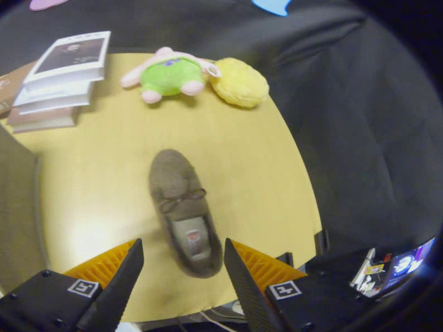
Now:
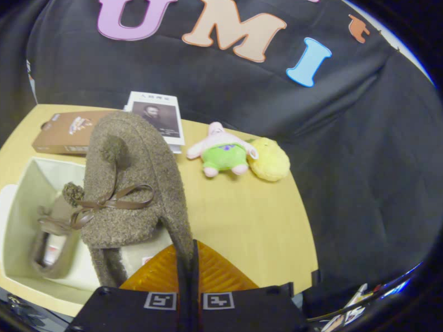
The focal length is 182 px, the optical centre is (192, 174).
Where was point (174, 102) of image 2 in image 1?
[105, 35]
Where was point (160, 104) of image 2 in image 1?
[87, 40]
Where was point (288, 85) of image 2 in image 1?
[257, 13]
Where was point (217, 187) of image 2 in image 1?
[167, 119]
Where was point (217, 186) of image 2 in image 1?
[167, 116]
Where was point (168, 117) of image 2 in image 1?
[90, 47]
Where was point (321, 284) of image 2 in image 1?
[327, 248]
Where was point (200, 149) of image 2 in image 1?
[137, 73]
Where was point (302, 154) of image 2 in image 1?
[286, 85]
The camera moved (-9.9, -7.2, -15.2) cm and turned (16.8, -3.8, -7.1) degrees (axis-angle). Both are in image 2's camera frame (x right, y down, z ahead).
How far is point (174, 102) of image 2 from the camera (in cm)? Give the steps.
Match in image 1: (105, 35)
Lens distortion: too large to triangulate
Depth ~ 60.9 cm
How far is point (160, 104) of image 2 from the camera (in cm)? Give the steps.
Match in image 1: (87, 40)
Lens distortion: too large to triangulate
Depth ~ 57.8 cm
